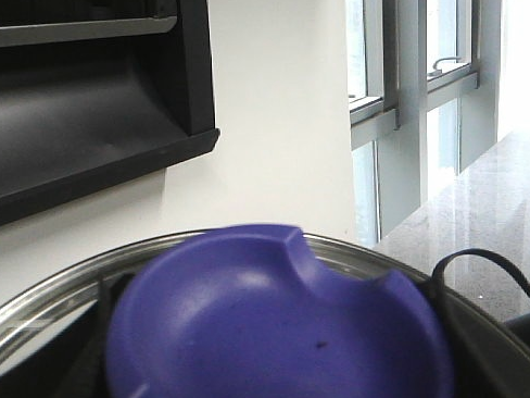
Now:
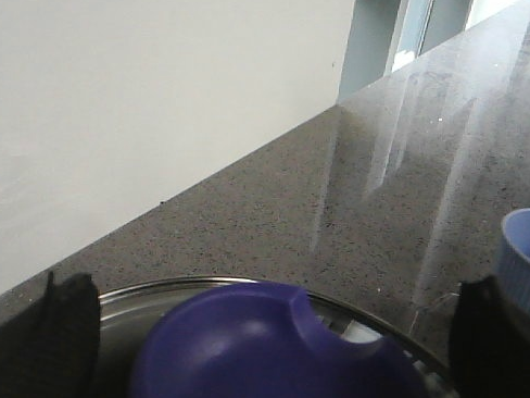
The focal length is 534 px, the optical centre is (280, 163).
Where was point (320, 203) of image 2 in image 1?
hidden
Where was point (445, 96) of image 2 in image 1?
[453, 235]
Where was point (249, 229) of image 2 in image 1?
hidden
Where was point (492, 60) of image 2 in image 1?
[500, 187]
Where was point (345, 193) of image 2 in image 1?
hidden
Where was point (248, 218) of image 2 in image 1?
hidden
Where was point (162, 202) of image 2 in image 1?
hidden
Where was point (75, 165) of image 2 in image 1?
hidden
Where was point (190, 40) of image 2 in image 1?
hidden
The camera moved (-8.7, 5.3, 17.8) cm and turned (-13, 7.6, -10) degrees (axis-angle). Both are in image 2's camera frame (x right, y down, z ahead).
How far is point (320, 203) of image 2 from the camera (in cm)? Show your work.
Match in image 1: hidden, so can't triangulate
Depth by eye ≈ 54.0 cm
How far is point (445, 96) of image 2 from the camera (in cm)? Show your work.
Match in image 1: (453, 235)
Lens distortion: small
Without the rotation = (453, 235) rotated by (13, -7.6, 10) degrees = (372, 135)
Disparity in x = 372 − 445 = -73 px
Pixels from centre = 372 − 280 = 92 px
Depth = (focal length × move right − pixels from centre × move ahead) ÷ disparity = (534 × (-8.7) − 92 × 17.8) ÷ (-73) = (-4645.8 − 1637.6) ÷ (-73) = -6283.4 ÷ (-73) = 86.1 cm
